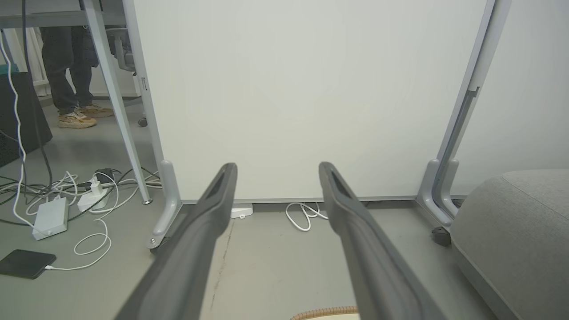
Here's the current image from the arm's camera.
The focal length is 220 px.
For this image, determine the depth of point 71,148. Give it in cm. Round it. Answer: 141
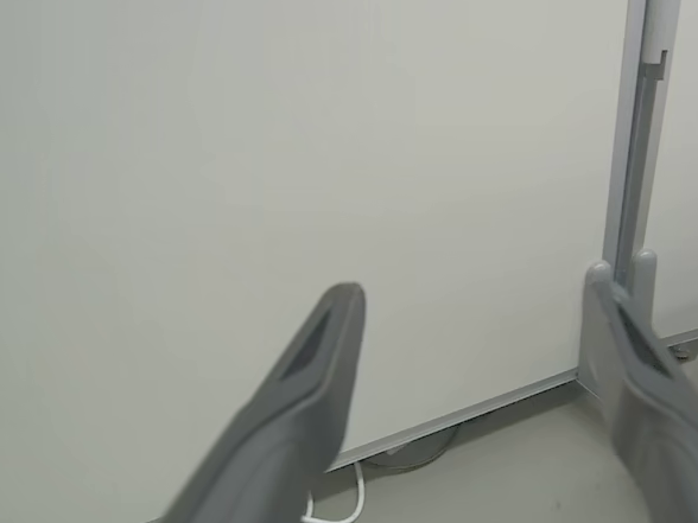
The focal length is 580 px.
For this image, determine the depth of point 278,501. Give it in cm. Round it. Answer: 7
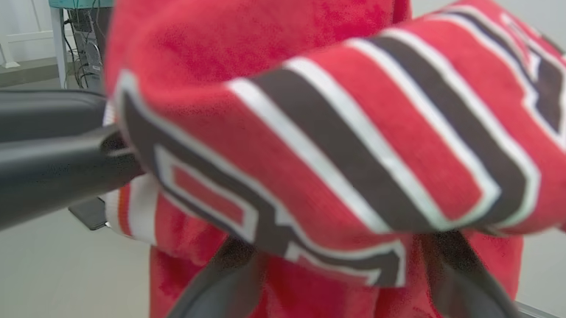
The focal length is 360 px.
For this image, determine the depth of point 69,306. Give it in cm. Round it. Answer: 78
